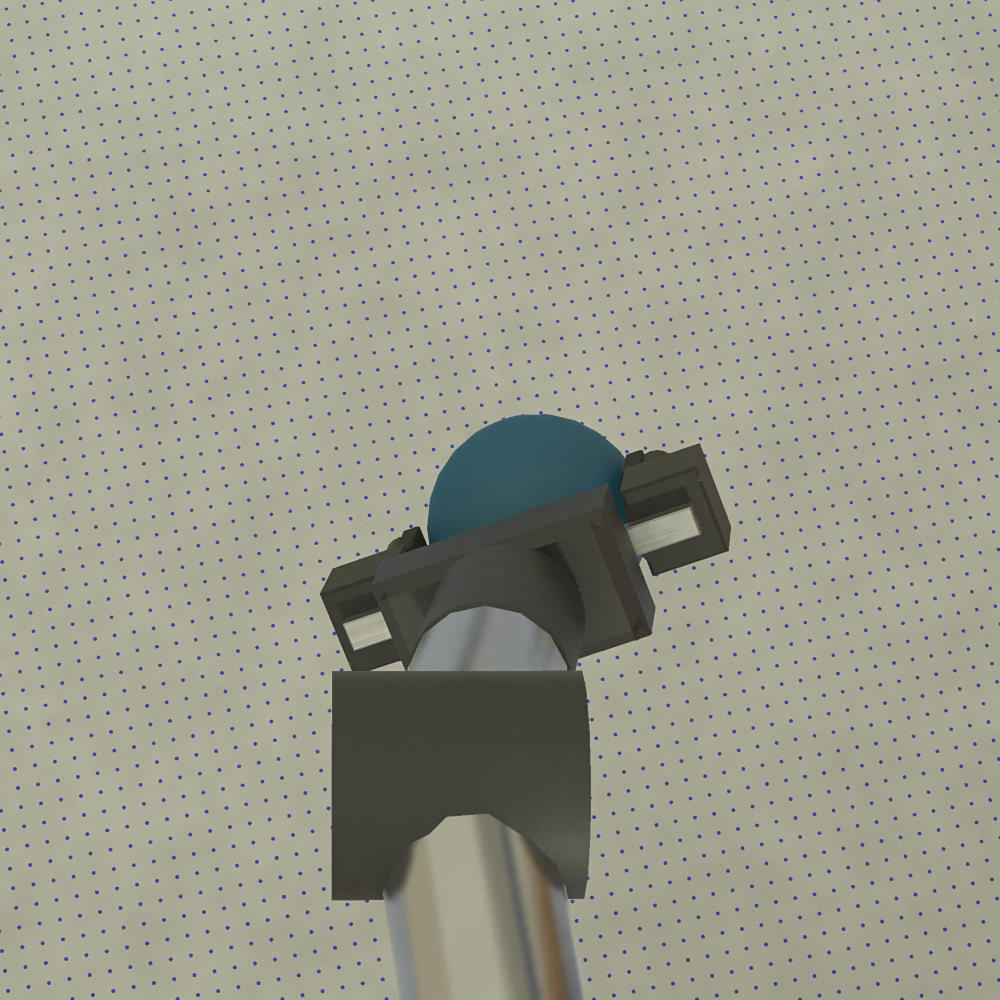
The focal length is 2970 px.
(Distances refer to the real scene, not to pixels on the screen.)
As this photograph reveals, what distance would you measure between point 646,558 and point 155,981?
99.4cm

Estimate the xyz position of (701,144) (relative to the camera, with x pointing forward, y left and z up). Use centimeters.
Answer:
(199.2, -13.5, 23.8)

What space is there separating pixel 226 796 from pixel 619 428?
34.8 cm

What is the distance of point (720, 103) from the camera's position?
6.574ft

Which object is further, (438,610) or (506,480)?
(506,480)

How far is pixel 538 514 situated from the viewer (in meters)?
0.830

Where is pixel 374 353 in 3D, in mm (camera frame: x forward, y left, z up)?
(1925, 81, 95)

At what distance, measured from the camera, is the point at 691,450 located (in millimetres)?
859

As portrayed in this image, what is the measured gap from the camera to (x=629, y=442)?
1912 mm

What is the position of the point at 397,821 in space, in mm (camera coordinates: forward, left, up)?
(674, 23, -73)

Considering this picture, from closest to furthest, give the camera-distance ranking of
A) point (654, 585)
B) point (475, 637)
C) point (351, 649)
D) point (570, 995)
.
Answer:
1. point (570, 995)
2. point (475, 637)
3. point (351, 649)
4. point (654, 585)

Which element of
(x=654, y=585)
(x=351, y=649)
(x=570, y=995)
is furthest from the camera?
(x=654, y=585)

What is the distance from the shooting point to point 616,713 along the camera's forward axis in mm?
1847

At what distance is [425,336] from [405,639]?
1.116 metres

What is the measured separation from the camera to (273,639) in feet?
6.078

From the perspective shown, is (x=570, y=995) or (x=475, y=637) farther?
(x=475, y=637)

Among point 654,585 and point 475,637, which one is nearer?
point 475,637

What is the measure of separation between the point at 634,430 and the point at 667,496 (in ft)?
3.523

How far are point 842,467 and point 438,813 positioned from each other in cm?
126.5

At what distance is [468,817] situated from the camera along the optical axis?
0.675 m

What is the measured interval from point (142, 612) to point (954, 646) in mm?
511

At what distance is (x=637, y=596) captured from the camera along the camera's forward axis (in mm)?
819

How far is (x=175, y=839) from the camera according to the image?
1.804 m
